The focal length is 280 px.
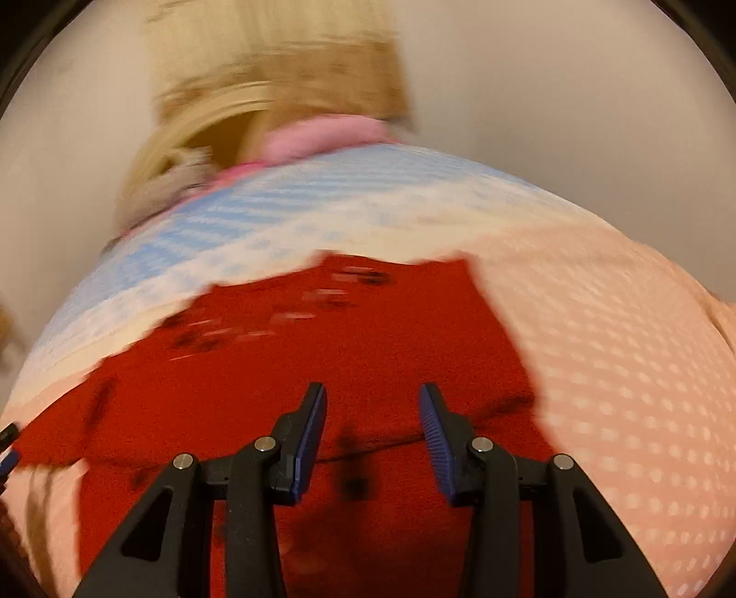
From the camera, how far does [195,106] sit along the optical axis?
3.382ft

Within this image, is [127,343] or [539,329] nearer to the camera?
[539,329]

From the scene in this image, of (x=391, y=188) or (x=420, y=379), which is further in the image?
(x=391, y=188)

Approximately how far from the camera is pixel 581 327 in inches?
6.90

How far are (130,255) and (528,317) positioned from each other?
3.217 ft

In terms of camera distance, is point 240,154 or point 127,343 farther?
point 240,154

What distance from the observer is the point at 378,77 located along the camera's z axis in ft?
3.933

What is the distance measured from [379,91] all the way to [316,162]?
0.875m

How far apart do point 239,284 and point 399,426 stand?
262mm

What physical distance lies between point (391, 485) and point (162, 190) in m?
1.629

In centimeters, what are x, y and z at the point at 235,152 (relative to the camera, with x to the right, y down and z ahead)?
(-77.7, -94.1, 129.4)

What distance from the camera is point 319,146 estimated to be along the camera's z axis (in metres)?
1.013

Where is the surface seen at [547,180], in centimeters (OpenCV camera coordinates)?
(95.6, -73.7, 118.5)

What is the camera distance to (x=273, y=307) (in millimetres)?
260

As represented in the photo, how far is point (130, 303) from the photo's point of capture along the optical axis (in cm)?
34.5

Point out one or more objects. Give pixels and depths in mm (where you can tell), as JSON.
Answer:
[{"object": "red knitted sweater", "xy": [350, 341], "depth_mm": 208}, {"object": "bedspread", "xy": [621, 368]}]

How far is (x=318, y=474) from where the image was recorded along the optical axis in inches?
5.17

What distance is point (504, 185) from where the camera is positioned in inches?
17.61
